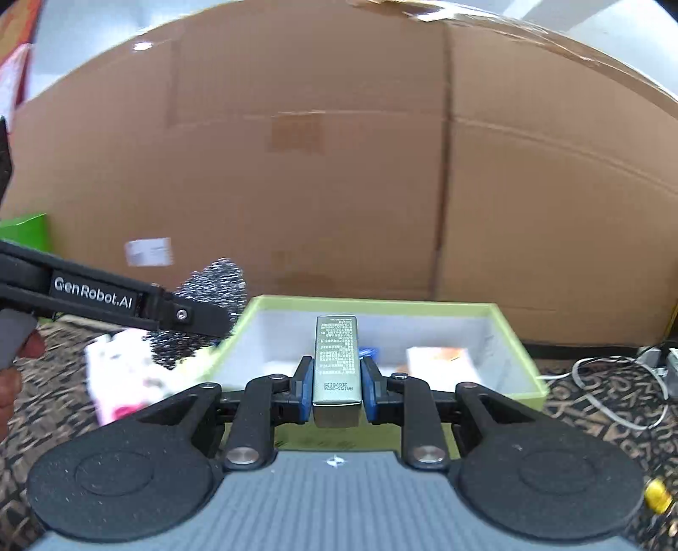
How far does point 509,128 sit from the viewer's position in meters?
0.287

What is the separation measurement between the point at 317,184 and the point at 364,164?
58mm

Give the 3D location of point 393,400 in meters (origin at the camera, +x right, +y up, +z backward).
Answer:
(0.018, -0.035, -0.091)

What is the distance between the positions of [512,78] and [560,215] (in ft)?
0.581

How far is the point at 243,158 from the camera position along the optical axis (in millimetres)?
341

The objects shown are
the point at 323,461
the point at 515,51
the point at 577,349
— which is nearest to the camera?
the point at 323,461

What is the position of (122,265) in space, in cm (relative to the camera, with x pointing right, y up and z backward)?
(-33.3, 3.5, -41.7)

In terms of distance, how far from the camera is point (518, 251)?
1.107 feet

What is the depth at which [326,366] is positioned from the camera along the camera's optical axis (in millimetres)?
119

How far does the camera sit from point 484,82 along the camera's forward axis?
272 mm

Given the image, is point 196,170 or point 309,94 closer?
point 309,94

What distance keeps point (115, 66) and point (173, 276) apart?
35.1 cm

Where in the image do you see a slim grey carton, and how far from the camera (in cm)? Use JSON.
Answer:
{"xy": [338, 360], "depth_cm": 12.2}

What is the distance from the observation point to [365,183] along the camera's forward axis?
339mm

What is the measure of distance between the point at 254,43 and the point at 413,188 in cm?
26.0

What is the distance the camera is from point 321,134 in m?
0.322

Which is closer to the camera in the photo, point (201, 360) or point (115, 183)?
point (201, 360)

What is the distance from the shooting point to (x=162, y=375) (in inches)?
10.65
